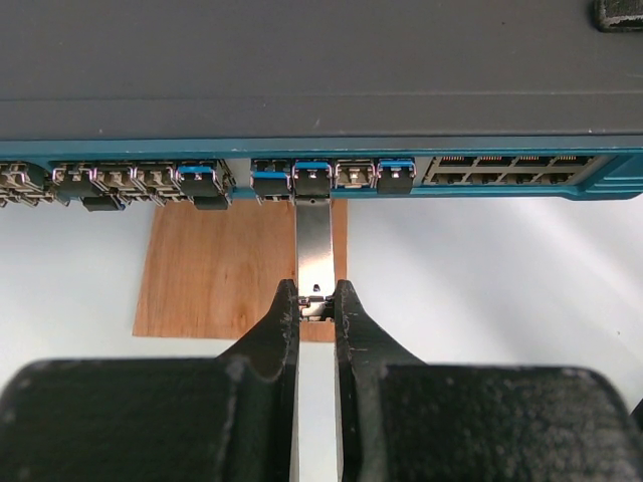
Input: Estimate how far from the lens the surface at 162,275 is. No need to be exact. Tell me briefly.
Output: Estimated at 42 centimeters.
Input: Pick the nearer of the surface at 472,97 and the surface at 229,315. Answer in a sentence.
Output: The surface at 472,97 is closest.
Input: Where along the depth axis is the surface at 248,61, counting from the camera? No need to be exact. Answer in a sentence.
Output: Its depth is about 14 centimeters.
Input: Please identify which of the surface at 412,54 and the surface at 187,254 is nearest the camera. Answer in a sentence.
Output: That would be the surface at 412,54.
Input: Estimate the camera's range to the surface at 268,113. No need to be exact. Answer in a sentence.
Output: That's 13 centimeters.
